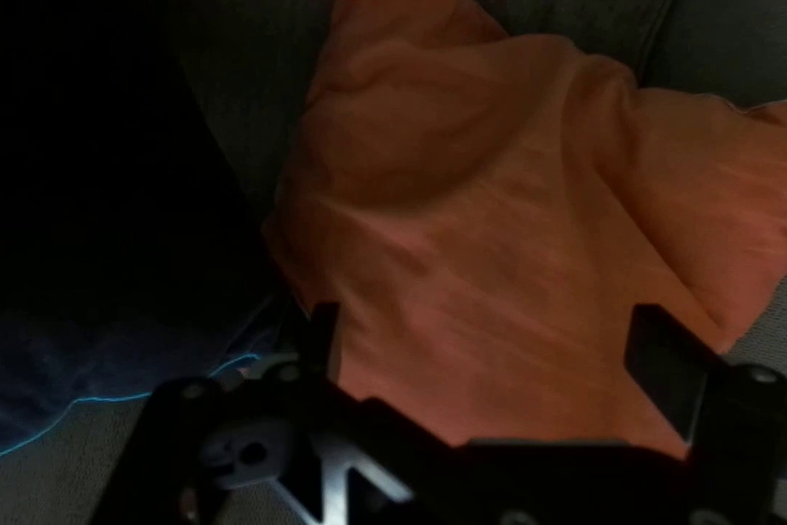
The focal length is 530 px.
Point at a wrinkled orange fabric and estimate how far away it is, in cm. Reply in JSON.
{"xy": [522, 195], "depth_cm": 30.8}
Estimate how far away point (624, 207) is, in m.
0.33
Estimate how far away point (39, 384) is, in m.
0.27
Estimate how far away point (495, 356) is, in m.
0.30
